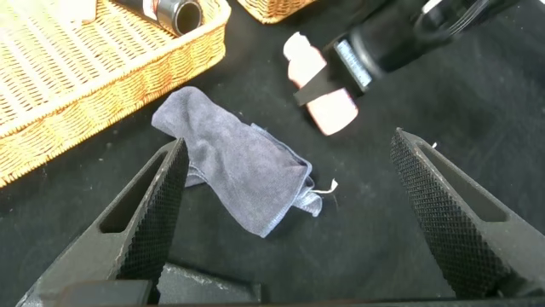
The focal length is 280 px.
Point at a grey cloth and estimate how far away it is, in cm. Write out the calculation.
Location: (254, 171)
Edge pixels: (158, 109), (290, 205)
Size in pixels = √((290 - 158)² + (205 - 109)²) = 163 px
True size ≈ 15.9 cm
Distance = focal length · true size / size in pixels = 280 · 15.9 / 163 = 27.3 cm
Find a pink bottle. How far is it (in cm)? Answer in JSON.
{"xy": [334, 109], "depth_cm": 30.4}
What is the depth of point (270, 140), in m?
0.315
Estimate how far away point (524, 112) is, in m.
0.423
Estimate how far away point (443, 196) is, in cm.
8.5
